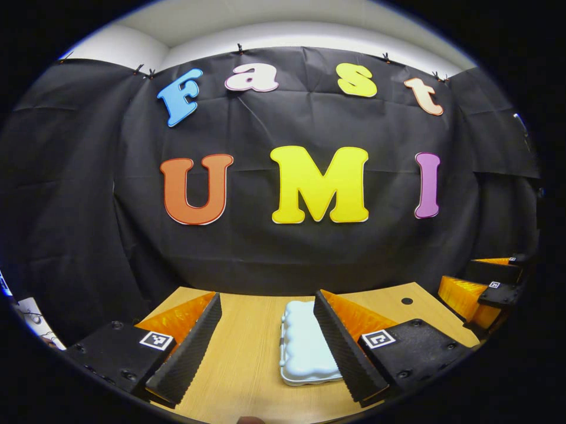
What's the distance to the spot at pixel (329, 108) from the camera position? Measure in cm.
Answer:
59.4 cm.
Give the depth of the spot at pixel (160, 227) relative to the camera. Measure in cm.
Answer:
65.2 cm.
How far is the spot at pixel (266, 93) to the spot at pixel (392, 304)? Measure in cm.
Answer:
104.1 cm.
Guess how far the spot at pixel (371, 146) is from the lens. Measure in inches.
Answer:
23.7 in.
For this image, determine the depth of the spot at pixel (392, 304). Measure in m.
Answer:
0.570 m.
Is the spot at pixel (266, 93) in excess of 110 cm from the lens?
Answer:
Nope.
